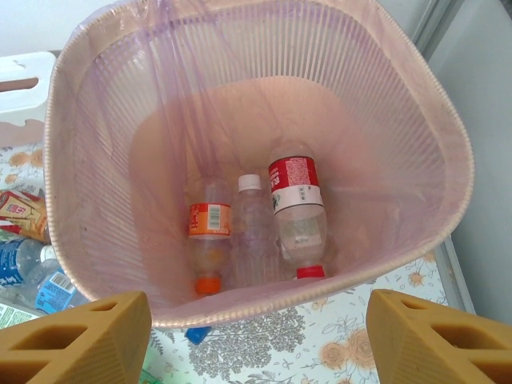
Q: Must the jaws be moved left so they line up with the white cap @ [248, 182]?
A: Yes.
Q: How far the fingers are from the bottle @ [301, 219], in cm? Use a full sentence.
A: The bottle @ [301, 219] sits 28.5 centimetres from the gripper's fingertips.
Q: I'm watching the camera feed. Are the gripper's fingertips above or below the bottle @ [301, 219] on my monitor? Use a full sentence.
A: The gripper's fingertips appear below the bottle @ [301, 219] in the image.
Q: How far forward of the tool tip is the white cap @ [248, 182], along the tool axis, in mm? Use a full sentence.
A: For the fingertips to be even with the white cap @ [248, 182], the arm must advance 310 millimetres.
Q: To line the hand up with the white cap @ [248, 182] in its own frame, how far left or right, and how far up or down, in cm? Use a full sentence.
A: To center the white cap @ [248, 182] on the tool axis, the gripper moves 1.2 centimetres left and 10.1 centimetres down.
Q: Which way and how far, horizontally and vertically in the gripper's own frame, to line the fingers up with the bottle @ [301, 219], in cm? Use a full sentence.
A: The alignment correction needed for the bottle @ [301, 219] in gripper coordinates is 5.2 centimetres right and 12.3 centimetres down.
